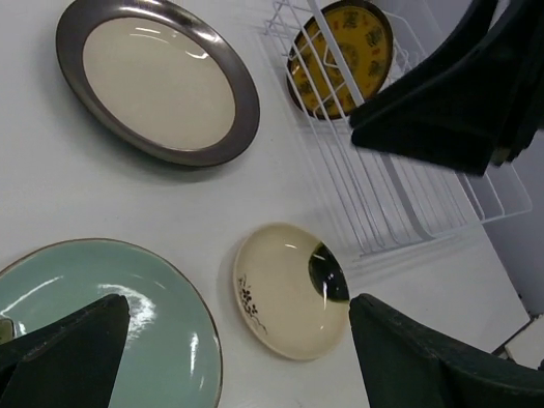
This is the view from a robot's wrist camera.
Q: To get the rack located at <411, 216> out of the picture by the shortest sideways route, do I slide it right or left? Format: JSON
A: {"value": "right"}
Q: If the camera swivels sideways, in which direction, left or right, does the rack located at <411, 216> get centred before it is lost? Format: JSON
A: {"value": "right"}
